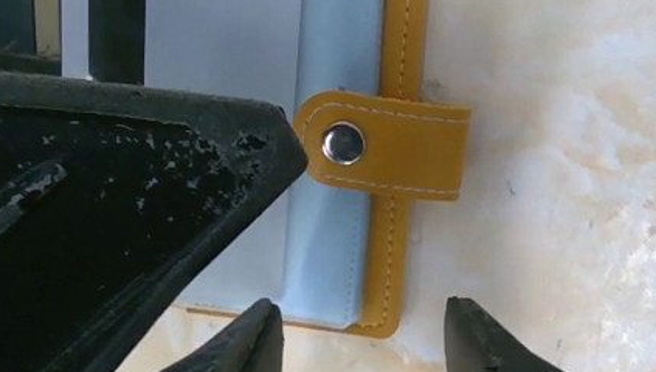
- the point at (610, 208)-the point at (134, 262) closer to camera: the point at (134, 262)
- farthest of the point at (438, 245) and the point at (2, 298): the point at (438, 245)
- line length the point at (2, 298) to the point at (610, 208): 13.0 cm
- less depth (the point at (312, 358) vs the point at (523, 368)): the point at (523, 368)
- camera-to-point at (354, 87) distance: 16.1 cm
